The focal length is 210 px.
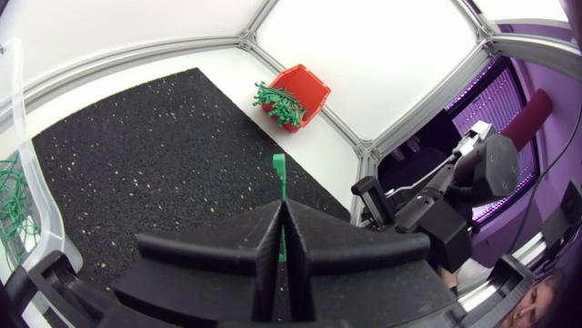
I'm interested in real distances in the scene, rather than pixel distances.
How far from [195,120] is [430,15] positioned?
0.835m

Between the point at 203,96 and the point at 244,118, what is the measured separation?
11.6 cm

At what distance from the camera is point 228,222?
62 mm

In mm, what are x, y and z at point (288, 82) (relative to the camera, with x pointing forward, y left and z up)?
(705, -22, 234)

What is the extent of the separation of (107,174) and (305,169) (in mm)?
453

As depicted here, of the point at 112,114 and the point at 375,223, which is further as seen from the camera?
the point at 112,114

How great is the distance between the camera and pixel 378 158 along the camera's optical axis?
0.777m

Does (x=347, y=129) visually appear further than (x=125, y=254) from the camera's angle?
Yes

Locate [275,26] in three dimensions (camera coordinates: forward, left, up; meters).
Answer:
(0.745, 0.030, 0.500)

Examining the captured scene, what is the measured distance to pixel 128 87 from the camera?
0.344 metres

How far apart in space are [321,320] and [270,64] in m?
0.858

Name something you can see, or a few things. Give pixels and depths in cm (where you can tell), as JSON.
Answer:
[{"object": "green cable tie", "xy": [280, 173]}, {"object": "red box", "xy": [314, 87], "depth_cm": 68.3}]

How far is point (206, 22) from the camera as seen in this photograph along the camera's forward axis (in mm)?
548

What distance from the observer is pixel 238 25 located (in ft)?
2.318

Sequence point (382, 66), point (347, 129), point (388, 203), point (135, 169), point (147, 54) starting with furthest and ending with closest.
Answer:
point (347, 129) → point (382, 66) → point (147, 54) → point (135, 169) → point (388, 203)

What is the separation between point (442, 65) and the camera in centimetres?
55.2

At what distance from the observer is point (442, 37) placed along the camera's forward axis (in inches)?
19.77

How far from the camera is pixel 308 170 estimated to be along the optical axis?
54.9 cm
